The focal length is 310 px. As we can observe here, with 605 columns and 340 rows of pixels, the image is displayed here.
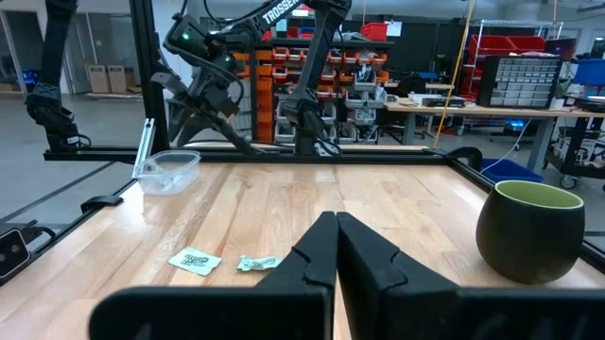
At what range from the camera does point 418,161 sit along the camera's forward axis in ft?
2.530

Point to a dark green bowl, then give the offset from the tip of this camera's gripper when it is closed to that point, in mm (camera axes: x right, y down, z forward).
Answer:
(539, 231), offset (247, 47, 219)

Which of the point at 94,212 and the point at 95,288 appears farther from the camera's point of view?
the point at 94,212

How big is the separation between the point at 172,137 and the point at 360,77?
178.5 centimetres

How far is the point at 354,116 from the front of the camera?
2234 mm

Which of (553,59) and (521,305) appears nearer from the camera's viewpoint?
(521,305)

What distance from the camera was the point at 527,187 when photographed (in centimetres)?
38.4

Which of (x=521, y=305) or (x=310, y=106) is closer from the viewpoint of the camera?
(x=521, y=305)

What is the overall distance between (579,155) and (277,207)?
3149 mm

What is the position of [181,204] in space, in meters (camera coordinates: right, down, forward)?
(-0.209, 0.058, 0.533)

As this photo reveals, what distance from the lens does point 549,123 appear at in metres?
2.691

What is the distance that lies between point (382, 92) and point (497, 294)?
2.297 meters

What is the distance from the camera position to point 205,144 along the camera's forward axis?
0.808 metres

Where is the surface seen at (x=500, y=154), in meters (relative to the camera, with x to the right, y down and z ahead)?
(2.075, -0.172, 3.165)

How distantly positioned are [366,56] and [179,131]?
1.831 meters

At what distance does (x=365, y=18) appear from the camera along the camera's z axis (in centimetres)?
360.5

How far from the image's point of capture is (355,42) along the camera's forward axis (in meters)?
2.102

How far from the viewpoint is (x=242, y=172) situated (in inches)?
27.09
